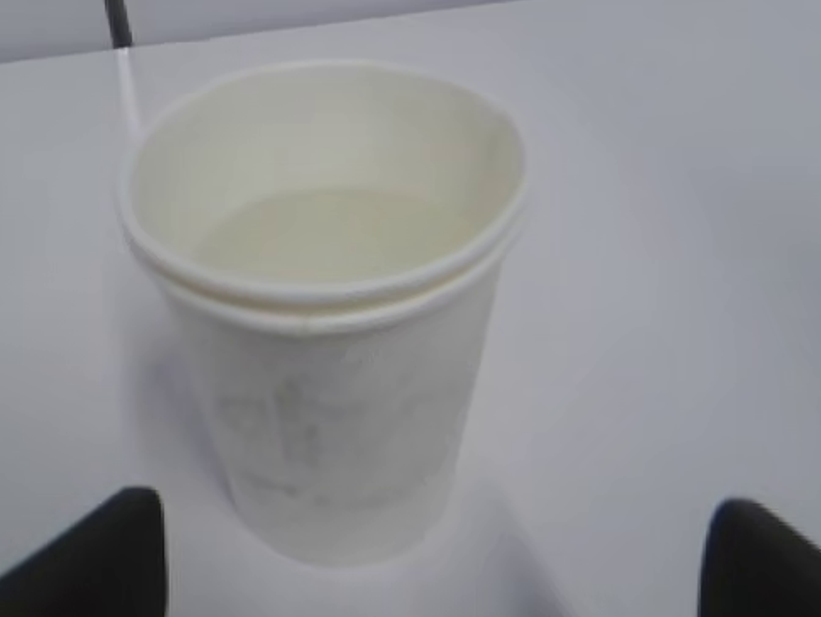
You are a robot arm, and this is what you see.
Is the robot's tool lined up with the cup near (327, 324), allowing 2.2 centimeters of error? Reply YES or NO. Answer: NO
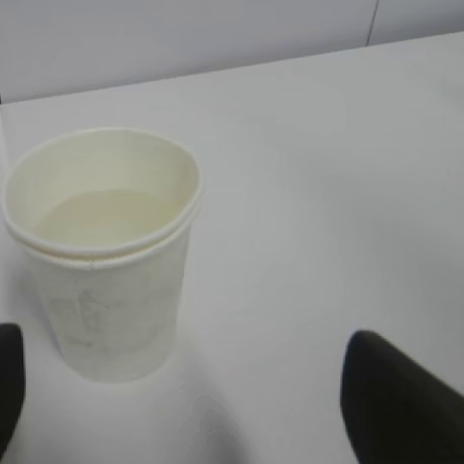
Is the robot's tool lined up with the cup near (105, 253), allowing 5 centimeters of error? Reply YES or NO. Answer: YES
